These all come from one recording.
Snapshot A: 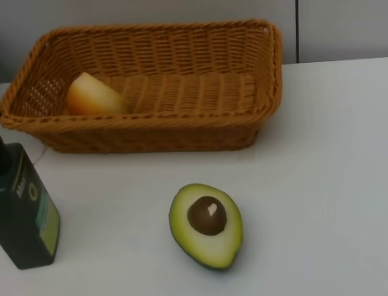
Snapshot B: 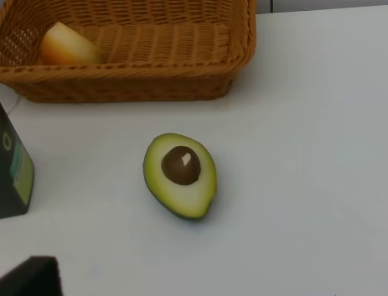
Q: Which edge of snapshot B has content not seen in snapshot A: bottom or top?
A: bottom
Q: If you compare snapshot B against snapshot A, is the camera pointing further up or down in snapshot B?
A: down
